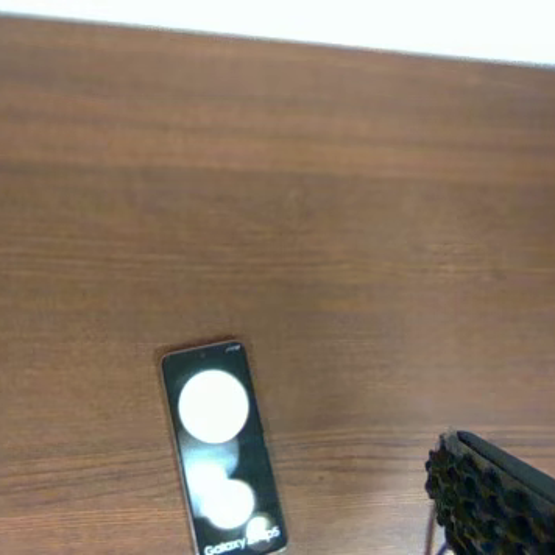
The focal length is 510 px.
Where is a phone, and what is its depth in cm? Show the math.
Pixel: (229, 484)
Edges: (180, 461), (264, 443)
Span in the image = sqrt((264 - 180)^2 + (461 - 443)^2) = 86 px
Real span: about 6.8 cm
Distance from the camera = focal length * real span / span in the image = 510 * 6.8 / 86 = 40.3 cm
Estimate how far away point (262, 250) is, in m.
0.454
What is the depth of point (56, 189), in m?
0.433
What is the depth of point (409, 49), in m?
0.537
